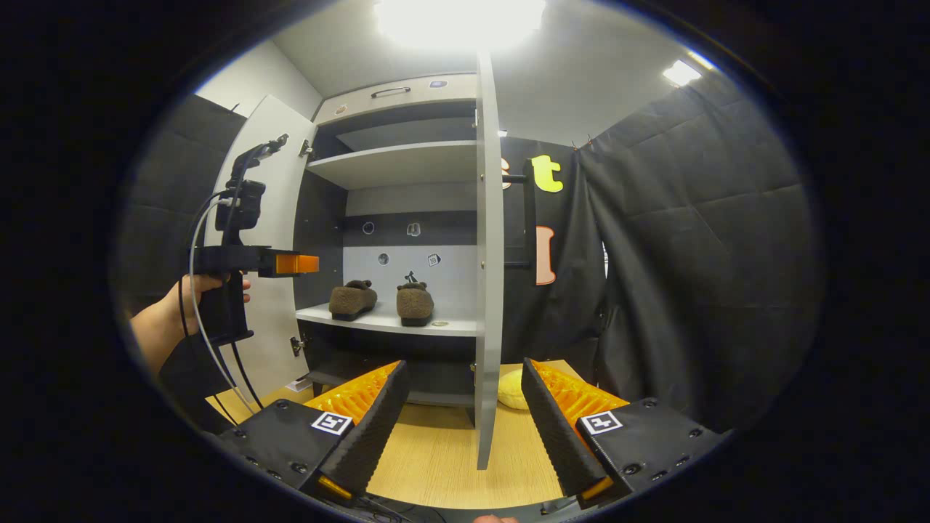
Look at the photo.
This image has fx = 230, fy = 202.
The estimated depth of the yellow plush toy at <511, 398> from the camera is 527mm.
The width across the shoe at <415, 300> works out to 78mm.
The camera is separated from the shoe at <415, 300> by 473mm.
The distance of the shoe at <415, 300> from the top drawer at <408, 95> is about 618mm.
